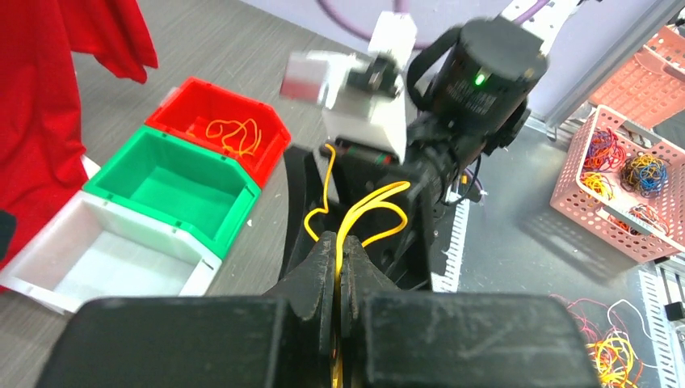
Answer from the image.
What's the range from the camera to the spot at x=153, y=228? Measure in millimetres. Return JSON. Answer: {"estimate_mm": 412}
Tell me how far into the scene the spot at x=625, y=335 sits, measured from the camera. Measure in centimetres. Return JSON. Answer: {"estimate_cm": 55.7}
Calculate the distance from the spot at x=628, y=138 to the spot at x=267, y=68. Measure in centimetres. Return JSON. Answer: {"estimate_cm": 79.5}
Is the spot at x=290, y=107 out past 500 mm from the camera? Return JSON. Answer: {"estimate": true}
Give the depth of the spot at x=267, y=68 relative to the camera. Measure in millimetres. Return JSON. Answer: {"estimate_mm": 716}
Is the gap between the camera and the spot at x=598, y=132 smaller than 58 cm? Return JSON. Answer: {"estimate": false}
